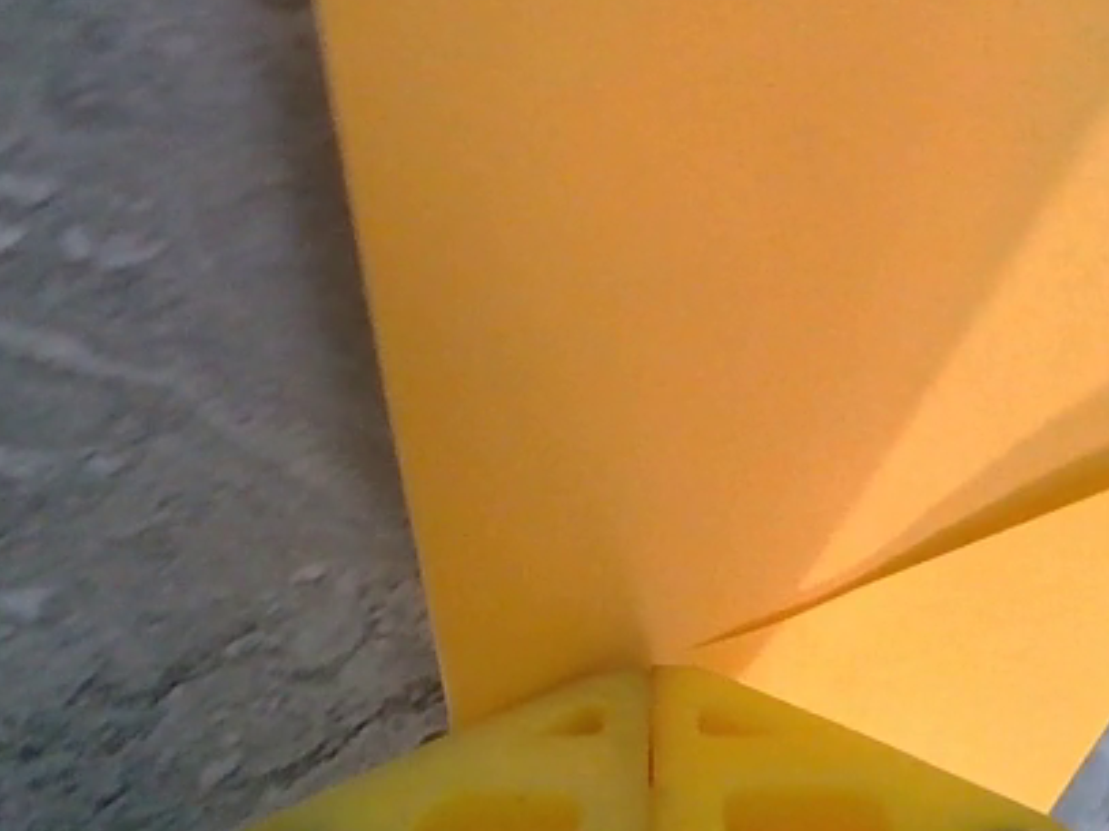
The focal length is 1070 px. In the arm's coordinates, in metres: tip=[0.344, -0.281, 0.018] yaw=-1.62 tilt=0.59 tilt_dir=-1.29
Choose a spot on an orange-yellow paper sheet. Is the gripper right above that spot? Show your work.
Orange-yellow paper sheet: at (807, 34)
Going straight down, the gripper lands at: (634, 721)
Offset right in the image: about 0.015 m
Offset up in the image: about 0.058 m
Image right, in the arm's axes = (cos(yaw), sin(yaw)) = (cos(-1.62), sin(-1.62)) = (-0.049, -0.999)
Image up, in the arm's axes = (-sin(yaw), cos(yaw)) = (0.999, -0.049)
Move = offset right * image right + offset up * image up = 0.015 * (-0.049, -0.999) + 0.058 * (0.999, -0.049) = (0.057, -0.018) m
Target = tip + move = (0.344, -0.281) + (0.057, -0.018) = (0.401, -0.299) m
Distance to move = sqrt(0.057^2 + (-0.018)^2) = 0.060 m
Lined up (within 0.02 m)? 0.060 >= 0.02, so no
